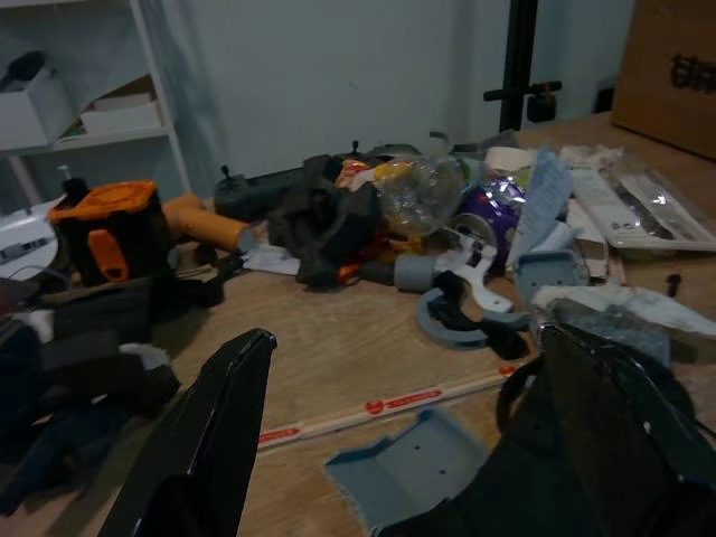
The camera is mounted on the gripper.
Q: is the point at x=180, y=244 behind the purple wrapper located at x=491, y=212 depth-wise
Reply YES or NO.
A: YES.
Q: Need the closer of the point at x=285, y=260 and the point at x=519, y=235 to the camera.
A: I'd say the point at x=519, y=235.
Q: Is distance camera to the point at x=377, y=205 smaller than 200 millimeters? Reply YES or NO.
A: NO.
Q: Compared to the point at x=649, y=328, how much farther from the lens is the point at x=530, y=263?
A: Depth difference is 76 millimeters.
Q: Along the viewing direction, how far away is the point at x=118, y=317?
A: I'd estimate 324 millimeters.
